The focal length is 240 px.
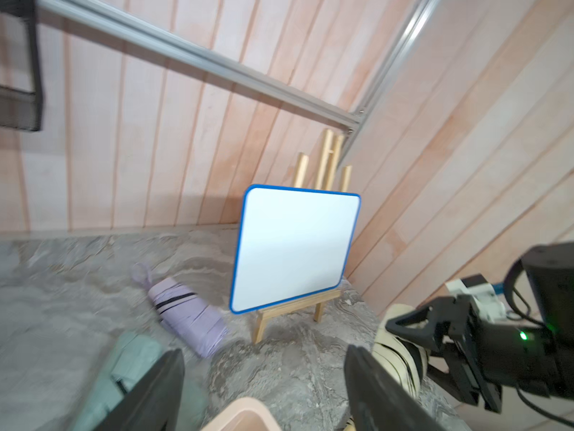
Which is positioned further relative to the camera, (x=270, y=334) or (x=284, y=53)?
(x=284, y=53)

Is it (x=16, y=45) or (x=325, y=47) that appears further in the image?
(x=325, y=47)

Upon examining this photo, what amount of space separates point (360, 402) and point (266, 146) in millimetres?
624

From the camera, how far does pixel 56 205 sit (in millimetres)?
433

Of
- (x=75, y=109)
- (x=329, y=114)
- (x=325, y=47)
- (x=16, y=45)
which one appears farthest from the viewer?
(x=329, y=114)

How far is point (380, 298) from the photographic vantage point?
0.762 metres

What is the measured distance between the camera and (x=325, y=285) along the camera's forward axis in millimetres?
546

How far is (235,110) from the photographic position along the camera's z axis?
1.796 ft

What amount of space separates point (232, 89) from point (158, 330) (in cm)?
47.0

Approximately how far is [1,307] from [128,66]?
0.402 m

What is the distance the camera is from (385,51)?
2.228ft

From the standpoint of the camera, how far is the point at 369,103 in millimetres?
737

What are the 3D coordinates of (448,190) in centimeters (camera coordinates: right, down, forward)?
(39.9, -5.7, 64.6)

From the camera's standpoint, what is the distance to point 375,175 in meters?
0.764

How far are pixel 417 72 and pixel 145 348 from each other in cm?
84.1

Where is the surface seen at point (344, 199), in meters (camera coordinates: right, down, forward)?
(0.114, -0.029, 0.504)

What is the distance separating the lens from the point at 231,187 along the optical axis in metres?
0.670

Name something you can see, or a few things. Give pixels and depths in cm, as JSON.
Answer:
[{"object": "pale green umbrella", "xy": [128, 358], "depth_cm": 31.4}]
